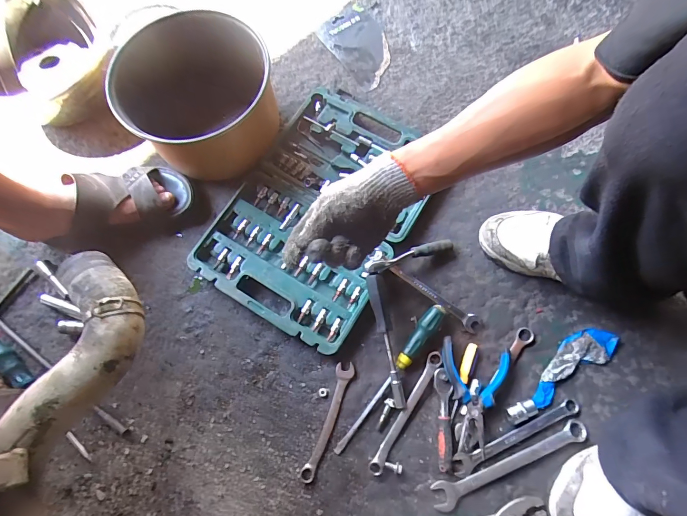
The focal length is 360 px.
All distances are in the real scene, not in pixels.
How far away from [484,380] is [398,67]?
569 mm

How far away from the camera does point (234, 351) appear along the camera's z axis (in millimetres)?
549

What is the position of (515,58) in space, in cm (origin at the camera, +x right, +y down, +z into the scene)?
(32.3, -37.5, 68.1)

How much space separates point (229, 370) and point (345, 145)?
40.4cm

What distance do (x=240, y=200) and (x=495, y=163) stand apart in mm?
387

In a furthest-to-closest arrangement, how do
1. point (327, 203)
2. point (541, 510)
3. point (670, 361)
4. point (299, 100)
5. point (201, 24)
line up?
point (299, 100) → point (201, 24) → point (670, 361) → point (541, 510) → point (327, 203)

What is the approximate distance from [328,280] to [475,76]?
1.568ft

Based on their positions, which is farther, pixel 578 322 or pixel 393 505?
pixel 578 322

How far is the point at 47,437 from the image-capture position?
0.940ft

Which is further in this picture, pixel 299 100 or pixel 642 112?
pixel 299 100

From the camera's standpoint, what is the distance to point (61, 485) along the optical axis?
1.636ft

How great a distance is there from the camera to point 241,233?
580mm

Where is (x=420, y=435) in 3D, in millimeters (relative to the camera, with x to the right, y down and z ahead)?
(107, 248, 507)

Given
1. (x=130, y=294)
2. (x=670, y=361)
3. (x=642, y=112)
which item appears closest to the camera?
(x=642, y=112)

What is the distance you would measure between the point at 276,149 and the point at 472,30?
0.446 m

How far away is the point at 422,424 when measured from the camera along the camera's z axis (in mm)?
511

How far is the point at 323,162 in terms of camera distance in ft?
2.047

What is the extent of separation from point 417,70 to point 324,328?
1.667 feet

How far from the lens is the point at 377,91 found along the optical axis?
0.672m

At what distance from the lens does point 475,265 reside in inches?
22.78

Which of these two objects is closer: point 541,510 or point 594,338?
point 541,510

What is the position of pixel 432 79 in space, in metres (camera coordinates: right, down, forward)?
(0.166, -0.332, 0.675)

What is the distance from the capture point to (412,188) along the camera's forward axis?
402 millimetres
